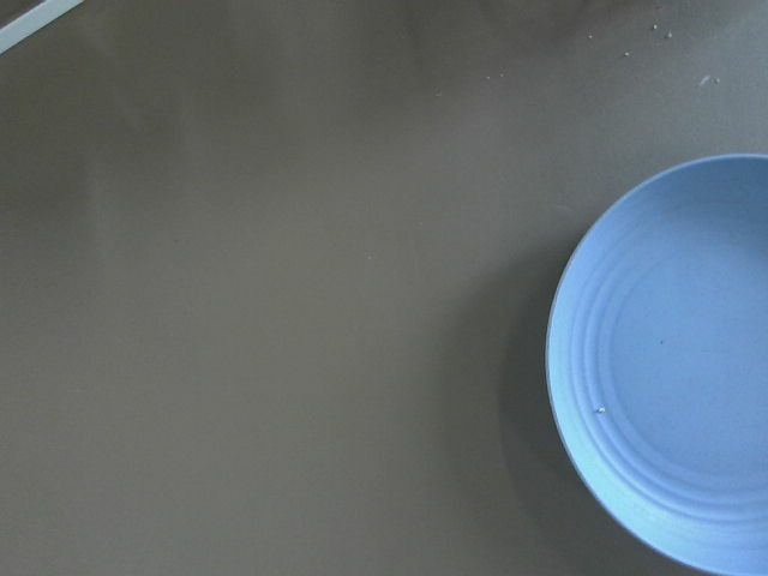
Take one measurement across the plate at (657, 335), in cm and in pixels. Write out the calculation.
Actual span ≈ 20.0 cm
Edges: (657, 175), (657, 549)
Span in the image = 549 - 175 = 374 px
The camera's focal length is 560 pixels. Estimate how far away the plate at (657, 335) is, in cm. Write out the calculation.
Depth = focal length × actual span / span in the image = 560 × 20.0 / 374 = 29.9 cm
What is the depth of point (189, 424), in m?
0.322
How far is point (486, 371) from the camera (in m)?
0.326
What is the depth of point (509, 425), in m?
0.324
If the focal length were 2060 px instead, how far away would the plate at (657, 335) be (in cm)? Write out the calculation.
Depth = focal length × actual span / span in the image = 2060 × 20.0 / 374 = 110.2 cm
